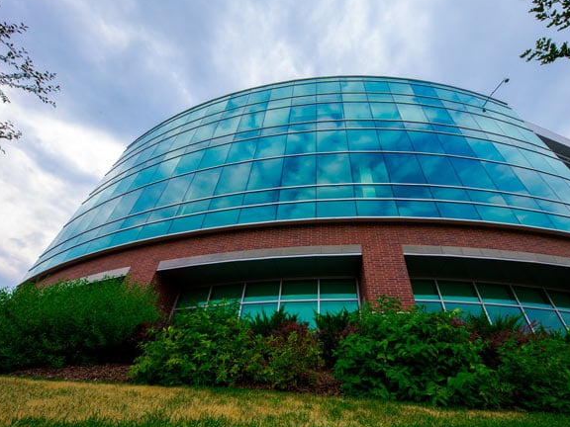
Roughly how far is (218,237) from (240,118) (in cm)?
916

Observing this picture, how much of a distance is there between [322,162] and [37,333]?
11.0 meters

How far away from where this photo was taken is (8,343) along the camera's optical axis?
302 inches

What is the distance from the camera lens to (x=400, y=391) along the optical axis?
513 cm

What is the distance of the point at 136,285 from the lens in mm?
9902

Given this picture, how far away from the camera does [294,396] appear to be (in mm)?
5226

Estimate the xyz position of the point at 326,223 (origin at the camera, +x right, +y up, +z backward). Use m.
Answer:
(1.60, -0.38, -11.23)

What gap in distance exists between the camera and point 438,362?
5242 millimetres

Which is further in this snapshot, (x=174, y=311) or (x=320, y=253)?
(x=174, y=311)

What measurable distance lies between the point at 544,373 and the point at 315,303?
22.6 feet

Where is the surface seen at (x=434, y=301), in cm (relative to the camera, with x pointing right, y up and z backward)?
(548, -320, -1044)

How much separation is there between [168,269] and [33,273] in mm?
11205

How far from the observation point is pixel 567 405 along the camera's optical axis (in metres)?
4.57

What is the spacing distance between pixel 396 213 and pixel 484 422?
315 inches

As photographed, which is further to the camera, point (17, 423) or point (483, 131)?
point (483, 131)

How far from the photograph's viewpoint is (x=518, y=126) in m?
17.6

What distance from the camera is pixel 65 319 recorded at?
7896mm

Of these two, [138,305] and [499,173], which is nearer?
[138,305]

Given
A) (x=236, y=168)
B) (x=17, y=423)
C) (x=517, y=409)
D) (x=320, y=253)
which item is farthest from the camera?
(x=236, y=168)

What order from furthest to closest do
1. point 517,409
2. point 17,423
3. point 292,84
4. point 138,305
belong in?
point 292,84, point 138,305, point 517,409, point 17,423

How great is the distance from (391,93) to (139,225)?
51.8 ft

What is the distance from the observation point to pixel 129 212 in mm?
15643

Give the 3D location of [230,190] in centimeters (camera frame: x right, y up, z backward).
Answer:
(-234, 104, -1358)
